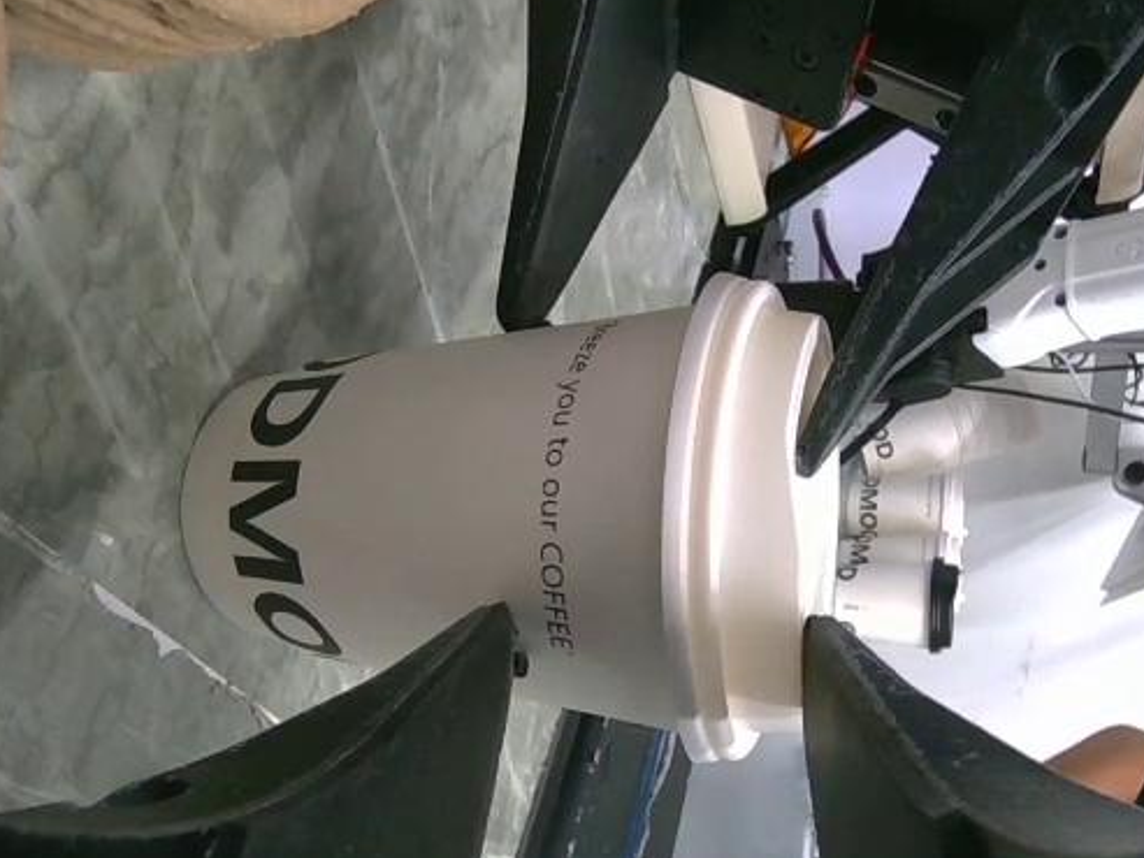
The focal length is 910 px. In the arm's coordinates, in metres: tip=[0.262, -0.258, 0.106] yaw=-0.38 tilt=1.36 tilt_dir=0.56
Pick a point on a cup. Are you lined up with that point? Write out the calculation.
Cup: at (486, 522)
Going straight down, the gripper lands at: (371, 620)
Offset right in the picture: about -0.011 m (measured in the arm's xy plane; from this camera angle, the point appears right of the landing spot)
Offset up in the picture: about 0.017 m
Picture right, in the arm's axes = (cos(yaw), sin(yaw)) = (cos(-0.38), sin(-0.38)) = (0.929, -0.371)
Picture up, in the arm's axes = (-sin(yaw), cos(yaw)) = (0.371, 0.929)
Move = offset right * picture right + offset up * picture up = -0.011 * (0.929, -0.371) + 0.017 * (0.371, 0.929) = (-0.004, 0.020) m
Target = tip + move = (0.262, -0.258) + (-0.004, 0.020) = (0.258, -0.238) m
Distance to move = sqrt((-0.004)^2 + 0.020^2) = 0.02040 m
Lined up (within 0.02 m)? 0.02040 >= 0.02, so no
